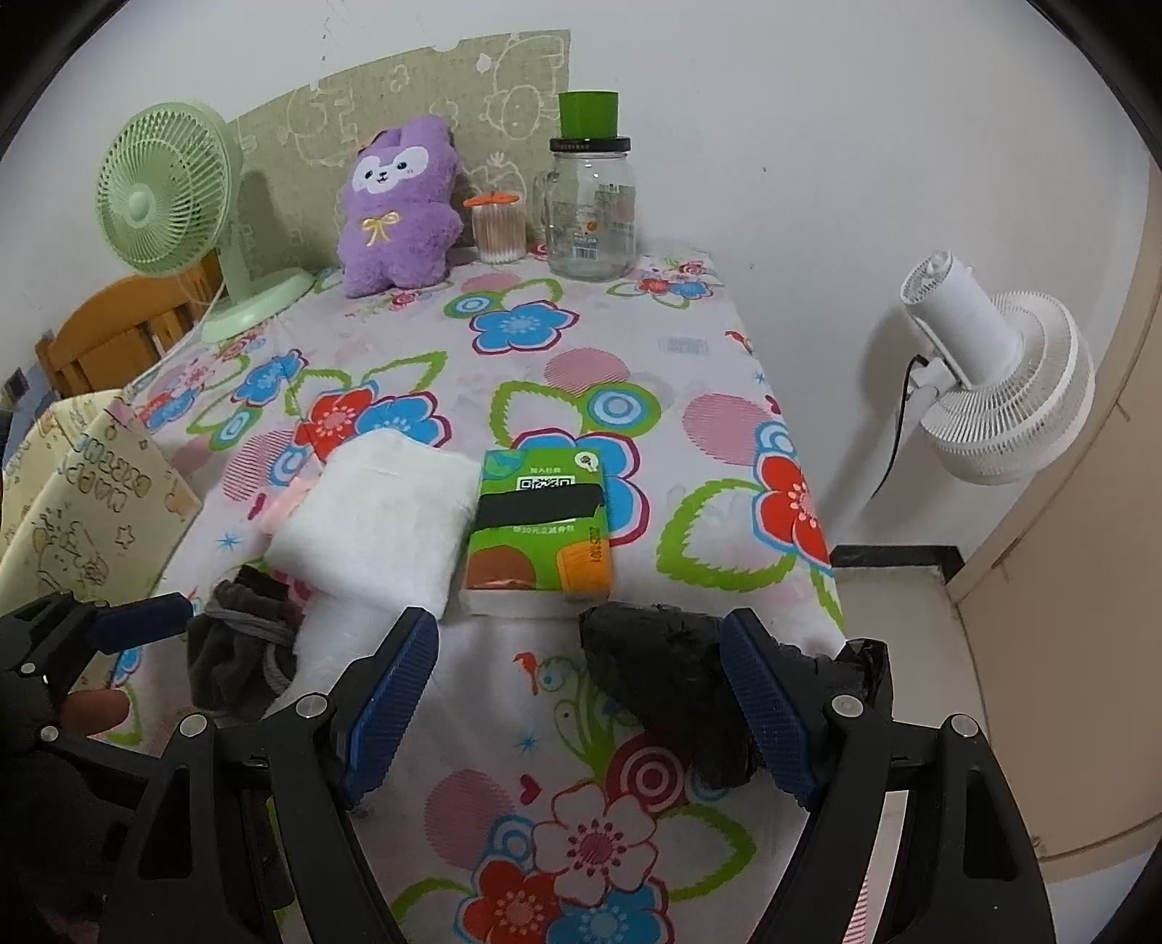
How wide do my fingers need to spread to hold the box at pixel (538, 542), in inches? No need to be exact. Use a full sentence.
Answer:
The true width of the box at pixel (538, 542) is 2 inches.
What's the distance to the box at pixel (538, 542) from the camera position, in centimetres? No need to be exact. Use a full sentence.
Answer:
The z-distance from the camera to the box at pixel (538, 542) is 16 centimetres.
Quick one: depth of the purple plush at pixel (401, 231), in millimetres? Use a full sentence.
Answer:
The purple plush at pixel (401, 231) appears at a camera distance of 358 millimetres.
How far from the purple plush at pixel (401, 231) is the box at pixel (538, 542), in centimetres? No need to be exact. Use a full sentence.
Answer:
Going straight from the box at pixel (538, 542) to the purple plush at pixel (401, 231) covers 37 centimetres.
